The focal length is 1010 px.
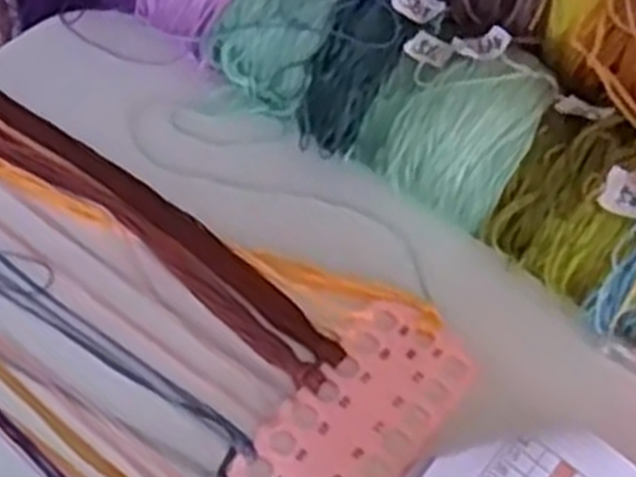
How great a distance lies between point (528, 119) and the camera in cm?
48.1

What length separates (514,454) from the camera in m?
0.423

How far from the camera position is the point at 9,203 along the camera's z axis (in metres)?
0.485

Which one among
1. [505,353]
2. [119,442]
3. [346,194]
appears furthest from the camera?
[346,194]

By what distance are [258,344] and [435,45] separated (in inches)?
6.68

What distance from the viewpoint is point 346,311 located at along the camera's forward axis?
476 millimetres

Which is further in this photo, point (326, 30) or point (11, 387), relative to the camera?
point (326, 30)

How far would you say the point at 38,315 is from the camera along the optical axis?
1.483 feet

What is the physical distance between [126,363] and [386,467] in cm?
12.0

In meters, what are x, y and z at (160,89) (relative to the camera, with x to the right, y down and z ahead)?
(-0.086, -0.082, 0.546)

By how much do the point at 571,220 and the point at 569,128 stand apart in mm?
45

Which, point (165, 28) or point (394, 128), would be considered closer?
point (394, 128)

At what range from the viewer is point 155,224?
1.608 feet

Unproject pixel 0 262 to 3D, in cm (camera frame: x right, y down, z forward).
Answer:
(-14.8, 1.1, 46.4)

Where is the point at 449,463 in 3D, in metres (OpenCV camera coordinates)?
(0.052, 0.090, 0.421)

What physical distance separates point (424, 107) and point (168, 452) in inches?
7.91

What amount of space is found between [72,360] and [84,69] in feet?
0.599

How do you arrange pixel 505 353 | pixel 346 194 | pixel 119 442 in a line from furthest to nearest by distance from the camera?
pixel 346 194 > pixel 505 353 > pixel 119 442

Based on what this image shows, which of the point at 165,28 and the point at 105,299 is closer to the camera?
the point at 105,299

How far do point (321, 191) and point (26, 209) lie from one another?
0.149m

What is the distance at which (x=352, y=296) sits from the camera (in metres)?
0.483

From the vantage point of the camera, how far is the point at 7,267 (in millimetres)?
463

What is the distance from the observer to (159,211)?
49.7 centimetres
